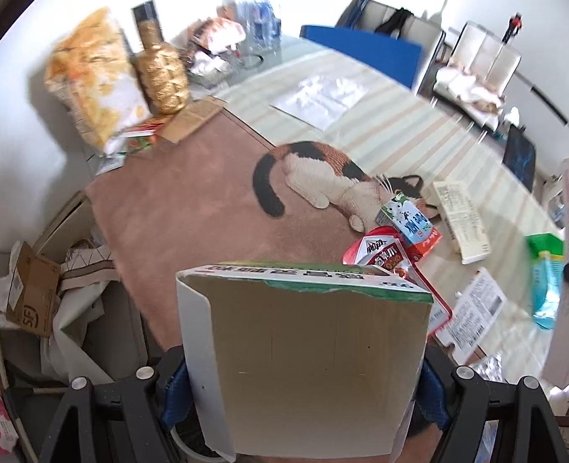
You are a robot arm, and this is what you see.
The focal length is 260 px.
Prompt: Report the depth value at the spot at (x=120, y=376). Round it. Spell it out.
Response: forty-nine centimetres

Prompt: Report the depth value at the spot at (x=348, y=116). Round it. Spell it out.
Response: forty-five centimetres

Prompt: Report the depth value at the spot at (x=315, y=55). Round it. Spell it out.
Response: fifty-six centimetres

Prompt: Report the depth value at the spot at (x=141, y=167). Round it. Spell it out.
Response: forty centimetres

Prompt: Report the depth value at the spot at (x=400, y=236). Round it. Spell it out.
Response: thirty-one centimetres

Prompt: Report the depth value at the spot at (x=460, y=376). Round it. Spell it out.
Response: six centimetres

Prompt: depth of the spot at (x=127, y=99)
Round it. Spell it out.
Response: thirty-eight centimetres

